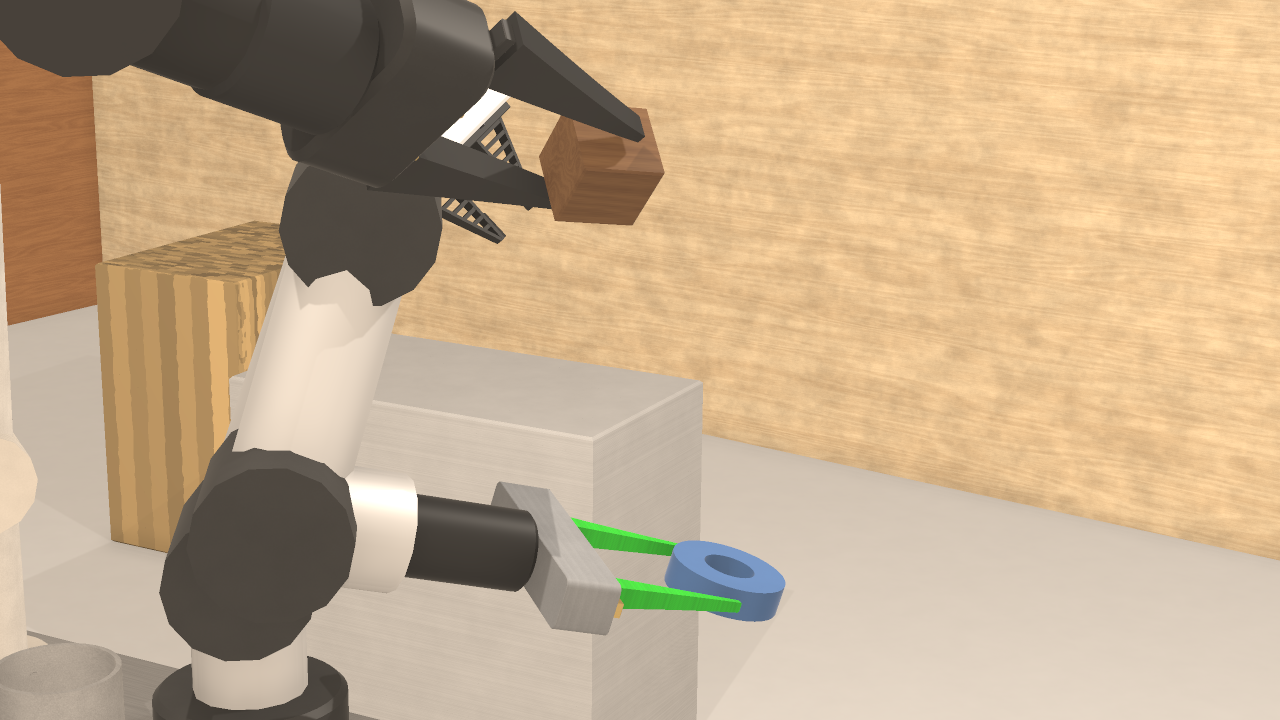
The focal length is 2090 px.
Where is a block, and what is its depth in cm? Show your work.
Position in the image: (599, 172)
Edges: (544, 177), (661, 162)
Size in pixels = sqrt((661 - 544)^2 + (177 - 162)^2) = 118 px
Physical size ≈ 6.0 cm
Distance from the camera = focal length * physical size / size in pixels = 2090 * 6.0 / 118 = 106.3 cm
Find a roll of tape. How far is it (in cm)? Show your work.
Position in the image: (726, 578)
Edges: (669, 562), (780, 599)
Size in pixels = sqrt((780 - 669)^2 + (599 - 562)^2) = 117 px
Physical size ≈ 7.0 cm
Distance from the camera = focal length * physical size / size in pixels = 2090 * 7.0 / 117 = 125.0 cm
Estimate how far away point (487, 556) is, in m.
1.188
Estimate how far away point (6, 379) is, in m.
1.252
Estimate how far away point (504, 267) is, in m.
4.864
